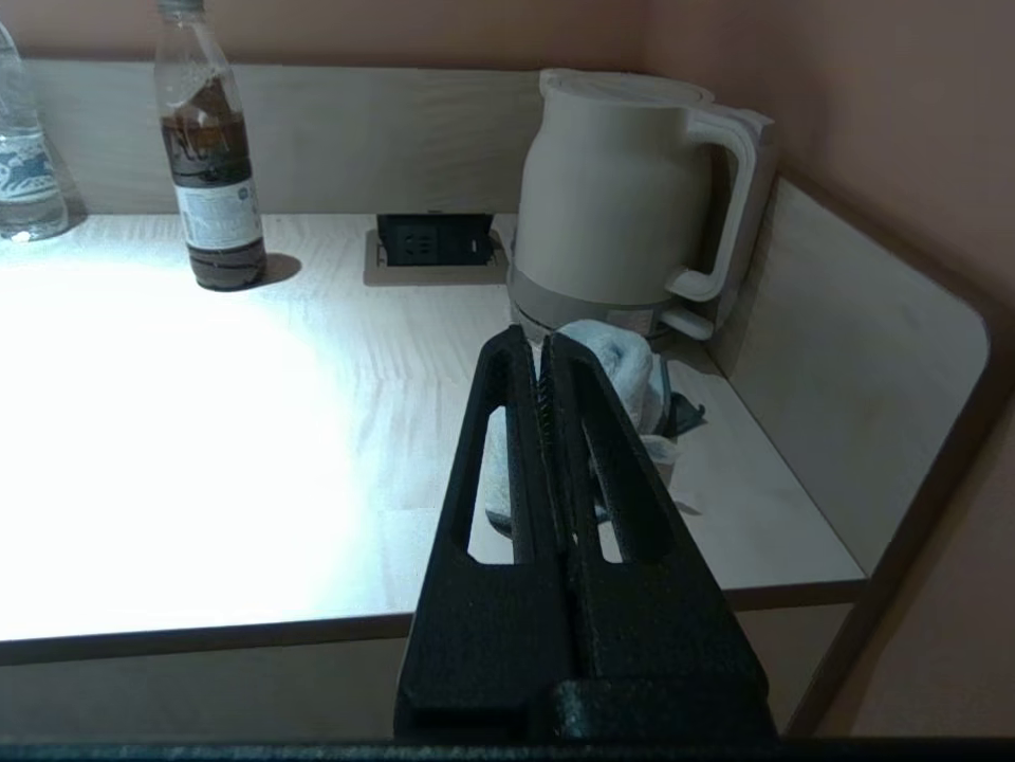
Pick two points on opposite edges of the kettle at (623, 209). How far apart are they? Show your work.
True span: about 16.9 cm
Opposite edges: (522, 195), (756, 229)
Apparent span = sqrt((756 - 522)^2 + (229 - 195)^2) = 236 px
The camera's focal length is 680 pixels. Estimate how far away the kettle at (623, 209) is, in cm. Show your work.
Depth = focal length * true span / apparent span = 680 * 16.9 / 236 = 48.7 cm
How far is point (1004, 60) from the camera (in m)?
0.292
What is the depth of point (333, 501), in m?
0.390
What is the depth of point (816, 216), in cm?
39.1
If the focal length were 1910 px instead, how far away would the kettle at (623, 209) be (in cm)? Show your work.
Depth = focal length * true span / apparent span = 1910 * 16.9 / 236 = 136.8 cm
